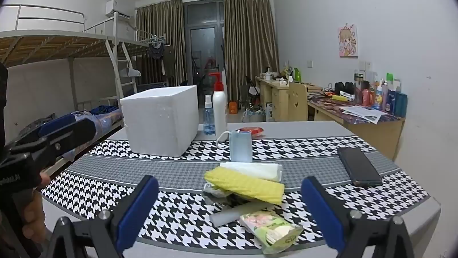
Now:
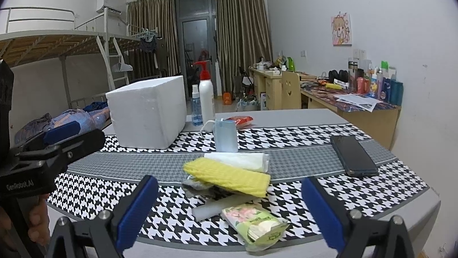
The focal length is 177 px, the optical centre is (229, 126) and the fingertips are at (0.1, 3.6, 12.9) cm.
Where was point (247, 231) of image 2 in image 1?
[264, 235]
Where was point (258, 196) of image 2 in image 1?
[275, 203]
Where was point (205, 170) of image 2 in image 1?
[224, 179]
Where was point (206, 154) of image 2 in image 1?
[221, 164]
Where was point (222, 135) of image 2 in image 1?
[238, 146]
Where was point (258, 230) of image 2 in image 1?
[274, 234]
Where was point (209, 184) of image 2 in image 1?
[229, 192]
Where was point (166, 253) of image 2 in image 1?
[185, 257]
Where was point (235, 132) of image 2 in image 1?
[250, 143]
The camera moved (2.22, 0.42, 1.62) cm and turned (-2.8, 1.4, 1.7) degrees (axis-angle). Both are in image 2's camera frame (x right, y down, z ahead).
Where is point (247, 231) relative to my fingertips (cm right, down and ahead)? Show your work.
Match in image 1: (264, 235)
Lens distortion: too large to triangulate
Depth ~ 16.8 cm
Right of the camera ~ 1.9 cm
Down from the camera ~ 11.5 cm
From the fingertips = (right, down, depth) - fingertips = (1.9, 11.5, 16.8) - (0.1, 3.6, 12.9) = (1.8, 7.9, 3.9) cm
Would closing now pinch that exact spot? no
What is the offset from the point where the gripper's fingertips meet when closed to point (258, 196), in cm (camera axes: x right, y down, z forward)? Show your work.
Match in image 1: (275, 203)
Lens distortion: too large to triangulate
Depth ~ 19.8 cm
Right of the camera ~ 3.5 cm
Down from the camera ~ 8.3 cm
From the fingertips = (right, down, depth) - fingertips = (3.5, 8.3, 19.8) - (0.1, 3.6, 12.9) = (3.4, 4.7, 6.9) cm
Would closing now pinch that exact spot? no
